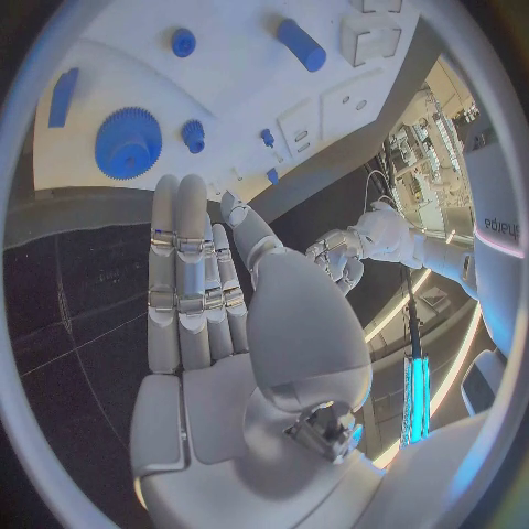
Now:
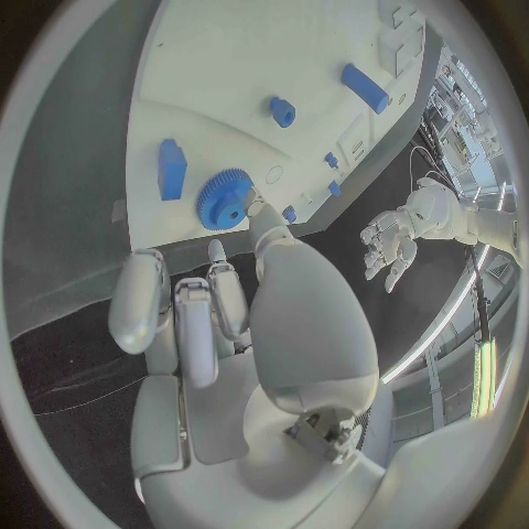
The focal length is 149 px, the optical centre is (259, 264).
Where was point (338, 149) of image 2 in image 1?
[278, 129]
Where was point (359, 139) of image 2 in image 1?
[304, 128]
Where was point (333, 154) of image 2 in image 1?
[270, 132]
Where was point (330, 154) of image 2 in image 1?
[266, 131]
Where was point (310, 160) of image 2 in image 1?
[239, 128]
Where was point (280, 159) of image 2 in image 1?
[197, 112]
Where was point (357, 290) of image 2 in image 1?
hidden
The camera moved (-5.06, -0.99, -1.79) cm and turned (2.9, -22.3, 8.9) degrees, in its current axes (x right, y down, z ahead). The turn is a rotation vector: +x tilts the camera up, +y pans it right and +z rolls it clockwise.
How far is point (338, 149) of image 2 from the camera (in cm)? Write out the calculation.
Same point in image 1: (278, 129)
Lens distortion: too large to triangulate
Depth ≈ 18.1 cm
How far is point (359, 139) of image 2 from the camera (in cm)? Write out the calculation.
Same point in image 1: (304, 128)
Lens distortion: too large to triangulate
Depth ≈ 17.0 cm
